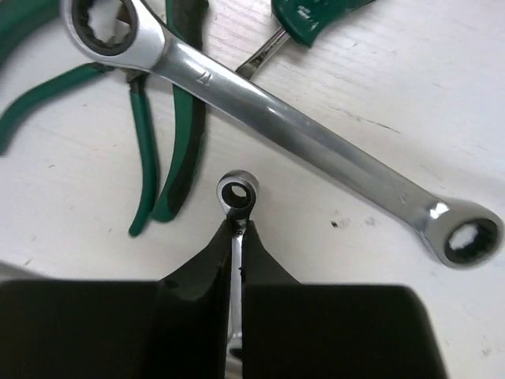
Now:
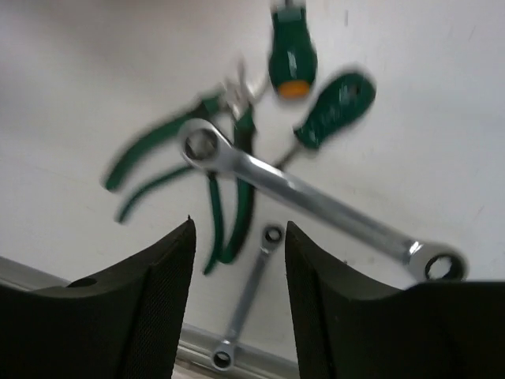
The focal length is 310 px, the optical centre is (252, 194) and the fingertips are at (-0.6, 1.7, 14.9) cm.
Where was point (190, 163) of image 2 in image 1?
[92, 55]
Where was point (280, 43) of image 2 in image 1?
out of view
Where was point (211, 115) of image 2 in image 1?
out of view
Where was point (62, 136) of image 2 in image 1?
out of view
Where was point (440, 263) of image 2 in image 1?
[465, 230]
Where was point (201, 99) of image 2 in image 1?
out of view
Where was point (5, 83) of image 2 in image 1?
out of view
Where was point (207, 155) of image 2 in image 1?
[120, 41]
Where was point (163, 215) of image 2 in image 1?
[62, 147]
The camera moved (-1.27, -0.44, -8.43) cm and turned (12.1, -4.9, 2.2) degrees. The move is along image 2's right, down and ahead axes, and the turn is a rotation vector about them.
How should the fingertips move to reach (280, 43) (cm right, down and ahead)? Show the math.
Match in image 1: out of view, so can't triangulate
Estimated depth ≈ 20.3 cm
Right of the camera = (x − centre x) × depth ÷ focal length = (280 − 252) × 20.3 ÷ 310 = 1.8 cm
Down from the camera = (y − centre y) × depth ÷ focal length = (43 − 194) × 20.3 ÷ 310 = -9.9 cm
From the fingertips = (right, down, depth) − fingertips = (1.8, -9.9, 20.3) − (-0.6, 1.7, 14.9) = (2.4, -11.6, 5.4) cm
Between the fingers? no
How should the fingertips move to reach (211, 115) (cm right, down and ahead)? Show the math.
Match in image 1: out of view, so can't triangulate
Estimated depth ≈ 23.6 cm
Right of the camera = (x − centre x) × depth ÷ focal length = (211 − 252) × 23.6 ÷ 310 = -3.1 cm
Down from the camera = (y − centre y) × depth ÷ focal length = (115 − 194) × 23.6 ÷ 310 = -6.0 cm
From the fingertips = (right, down, depth) − fingertips = (-3.1, -6.0, 23.6) − (-0.6, 1.7, 14.9) = (-2.5, -7.7, 8.7) cm
Between the fingers? no
